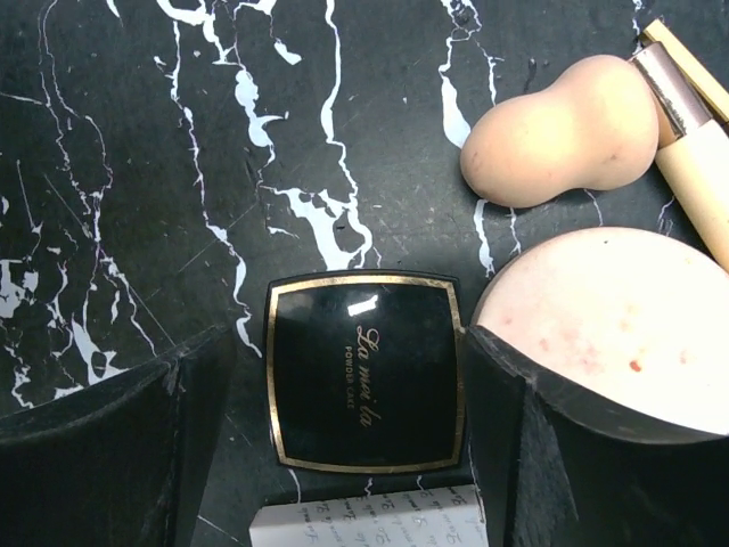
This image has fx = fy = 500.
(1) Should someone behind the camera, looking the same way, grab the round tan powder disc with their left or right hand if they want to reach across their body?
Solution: left
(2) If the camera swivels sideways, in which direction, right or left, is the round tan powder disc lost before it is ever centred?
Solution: left
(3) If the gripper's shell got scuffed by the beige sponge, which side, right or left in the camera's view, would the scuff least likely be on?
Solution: left
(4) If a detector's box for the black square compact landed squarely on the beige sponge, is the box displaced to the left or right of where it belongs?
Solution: right
